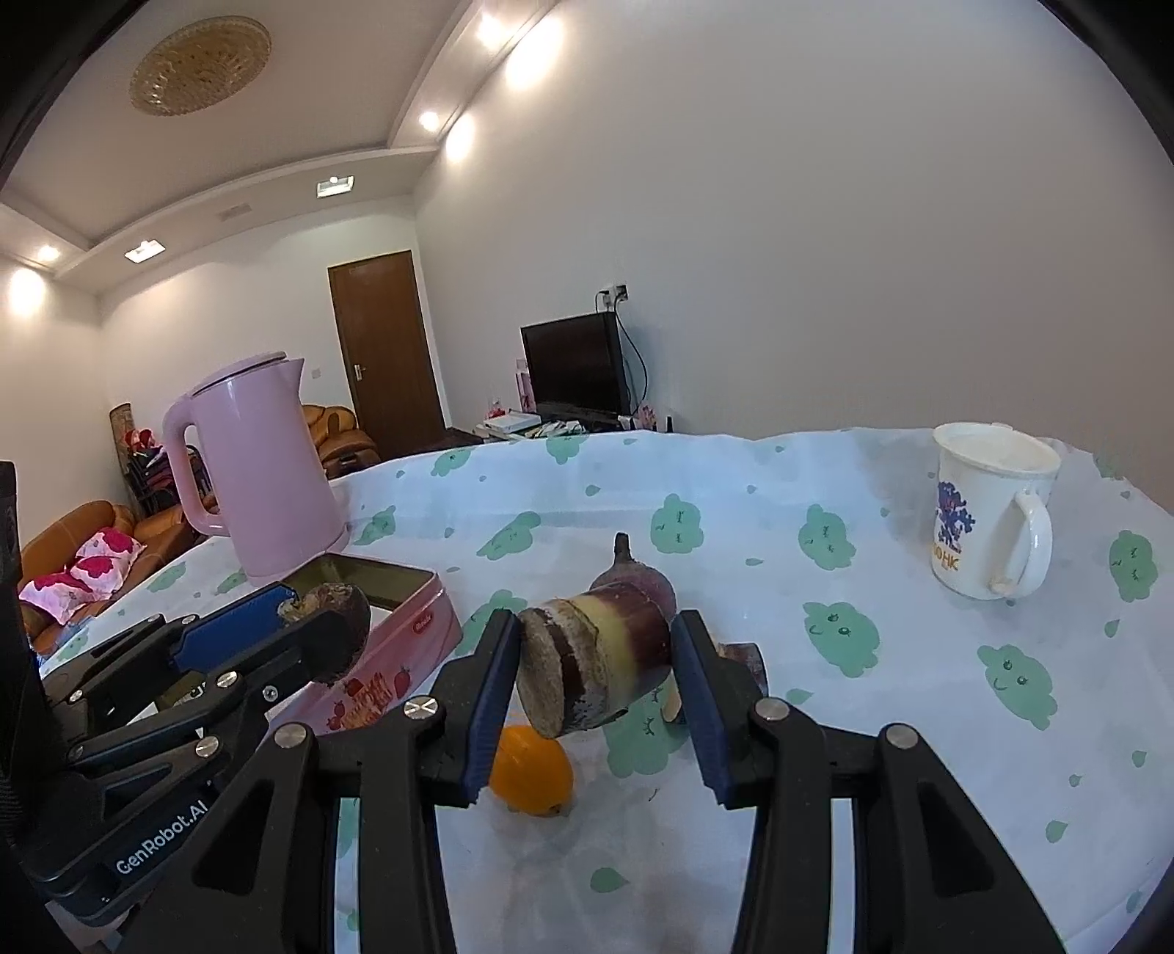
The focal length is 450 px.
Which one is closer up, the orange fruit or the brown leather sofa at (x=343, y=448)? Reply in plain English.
The closer one is the orange fruit.
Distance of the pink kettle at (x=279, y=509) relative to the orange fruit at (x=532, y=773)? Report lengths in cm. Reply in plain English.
Somewhere around 37.6 cm.
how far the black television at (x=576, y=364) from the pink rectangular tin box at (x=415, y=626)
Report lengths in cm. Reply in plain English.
Approximately 186.4 cm.
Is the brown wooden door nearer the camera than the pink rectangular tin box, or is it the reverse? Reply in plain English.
The closer one is the pink rectangular tin box.
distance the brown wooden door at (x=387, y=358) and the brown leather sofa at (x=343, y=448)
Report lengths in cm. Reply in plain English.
I'd say 129.6 cm.
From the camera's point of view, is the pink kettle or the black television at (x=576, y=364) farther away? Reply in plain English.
Probably the black television.
